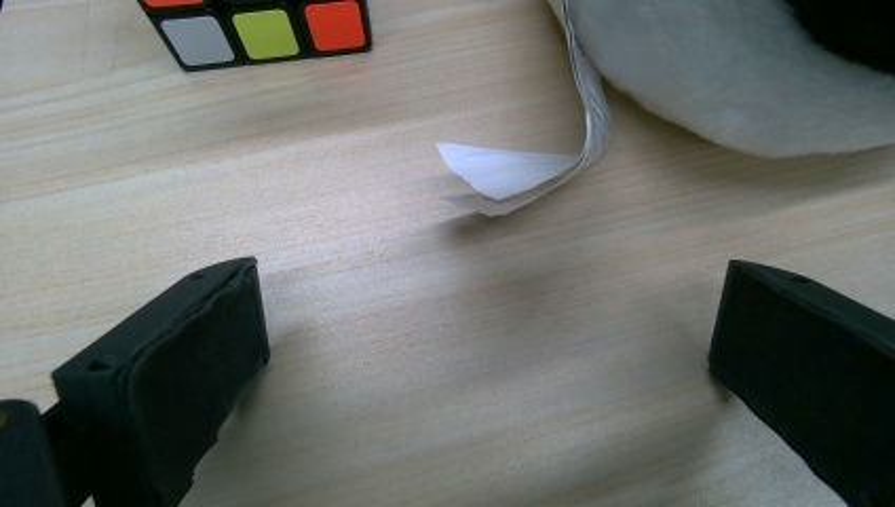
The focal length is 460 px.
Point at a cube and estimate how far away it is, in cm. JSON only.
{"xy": [260, 28], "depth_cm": 12.3}
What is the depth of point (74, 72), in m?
0.133
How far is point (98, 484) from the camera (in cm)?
5.4
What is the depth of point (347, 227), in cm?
11.1
